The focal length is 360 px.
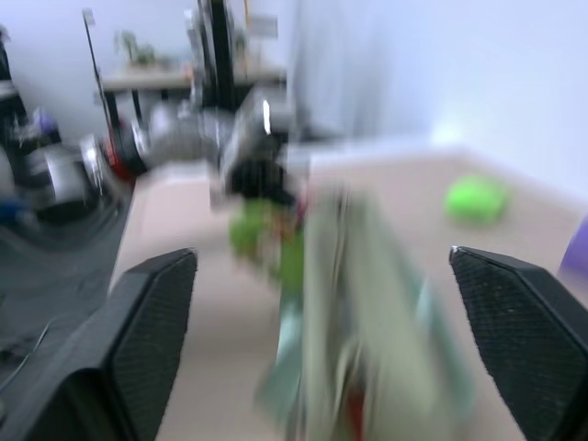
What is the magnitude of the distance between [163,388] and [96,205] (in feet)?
1.305

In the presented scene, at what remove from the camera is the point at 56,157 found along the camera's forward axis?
398mm

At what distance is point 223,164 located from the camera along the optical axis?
0.383 meters

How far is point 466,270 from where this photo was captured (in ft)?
0.312

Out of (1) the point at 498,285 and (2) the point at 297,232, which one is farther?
(2) the point at 297,232

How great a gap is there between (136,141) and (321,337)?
304 millimetres

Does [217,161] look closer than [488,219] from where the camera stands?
Yes

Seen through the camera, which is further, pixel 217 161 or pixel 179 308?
pixel 217 161

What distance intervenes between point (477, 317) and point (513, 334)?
1.5cm

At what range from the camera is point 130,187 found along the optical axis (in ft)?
1.398

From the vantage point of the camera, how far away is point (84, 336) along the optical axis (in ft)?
0.198

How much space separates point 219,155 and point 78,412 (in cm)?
36.9

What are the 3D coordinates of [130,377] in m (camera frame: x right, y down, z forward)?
(-0.027, 0.027, 0.062)

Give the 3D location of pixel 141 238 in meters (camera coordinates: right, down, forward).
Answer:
(-0.226, 0.028, 0.553)

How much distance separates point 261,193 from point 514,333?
0.300m

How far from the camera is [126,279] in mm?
74

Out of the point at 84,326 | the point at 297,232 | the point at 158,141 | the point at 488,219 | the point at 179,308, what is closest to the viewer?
the point at 84,326

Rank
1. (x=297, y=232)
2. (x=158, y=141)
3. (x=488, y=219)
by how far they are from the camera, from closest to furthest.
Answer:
(x=297, y=232) < (x=158, y=141) < (x=488, y=219)

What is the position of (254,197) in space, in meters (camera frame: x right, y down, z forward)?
(-0.035, -0.023, 0.361)

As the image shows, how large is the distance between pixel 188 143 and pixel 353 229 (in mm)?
225

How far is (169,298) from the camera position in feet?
0.263

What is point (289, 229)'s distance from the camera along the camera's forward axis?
29.9cm

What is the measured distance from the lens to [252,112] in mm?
335
